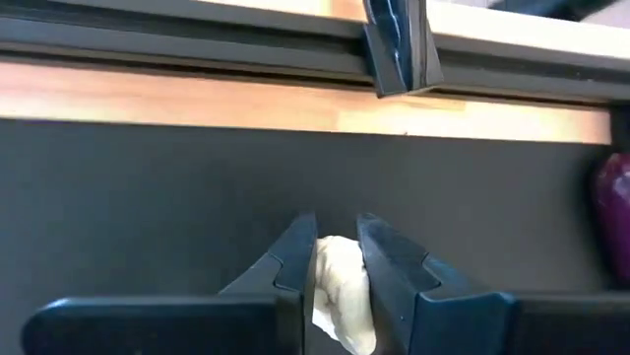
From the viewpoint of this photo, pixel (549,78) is 13.7cm away.
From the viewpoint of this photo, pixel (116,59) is 11.1cm away.
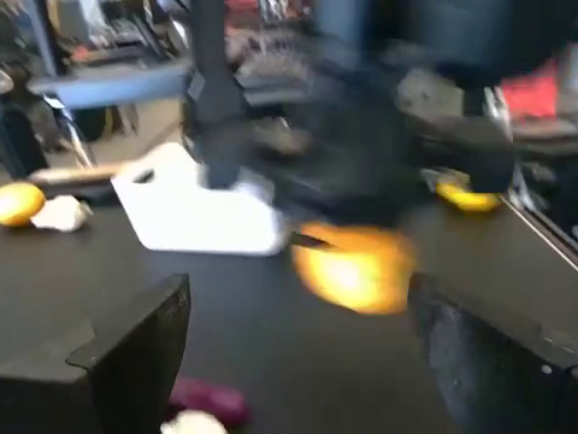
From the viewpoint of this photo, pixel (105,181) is 60.7cm away.
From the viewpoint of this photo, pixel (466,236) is 41.1cm away.
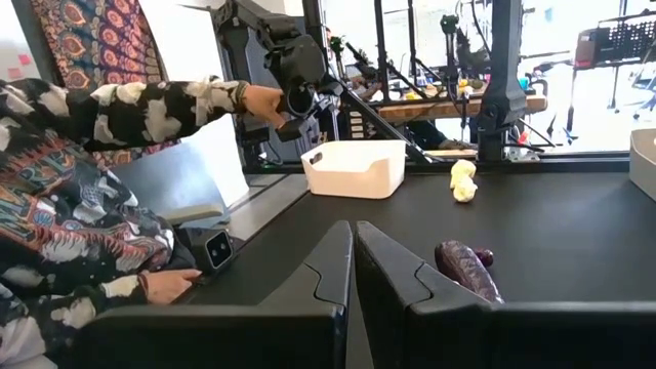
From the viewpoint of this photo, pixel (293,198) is 69.6cm away.
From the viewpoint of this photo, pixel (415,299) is 6.1cm away.
